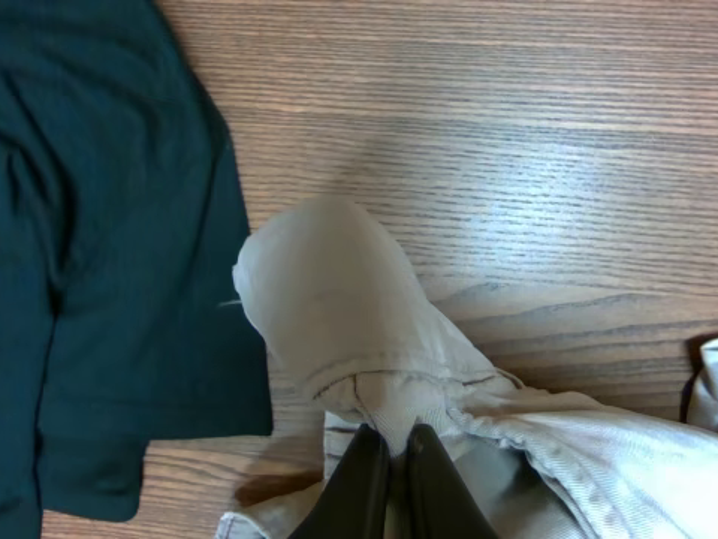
### Which one's further back, the spot at <225, 514> or the spot at <579, 204>?
spot at <225, 514>

### Which one's further back, the spot at <477, 39> or the spot at <234, 430>?
spot at <234, 430>

### Which one's further back, the spot at <80, 416> or the spot at <530, 41>?
spot at <80, 416>

### Range to the spot at <45, 241>, in cm?
28.2

### How far would I have to move to get from the spot at <579, 204> to the spot at <80, 416> in a straight line, in cm?
32.3

### Give the 3D distance separating the spot at <45, 241> and the spot at <234, 430>. (Unit: cm)
15.1

